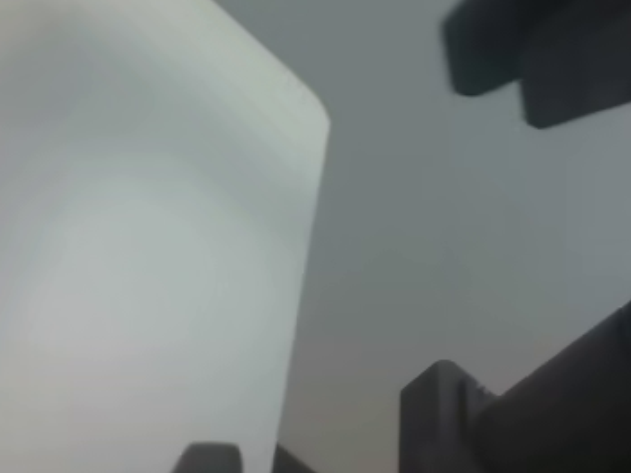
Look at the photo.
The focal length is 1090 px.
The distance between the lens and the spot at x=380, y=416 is 143.2 centimetres.
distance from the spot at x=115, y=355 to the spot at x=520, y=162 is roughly 85.9 centimetres
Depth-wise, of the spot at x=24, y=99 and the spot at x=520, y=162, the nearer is the spot at x=24, y=99.
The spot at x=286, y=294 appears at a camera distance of 52.8 centimetres.
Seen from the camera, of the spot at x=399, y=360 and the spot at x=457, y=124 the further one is the spot at x=399, y=360.
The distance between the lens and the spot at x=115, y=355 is 41.2 centimetres.
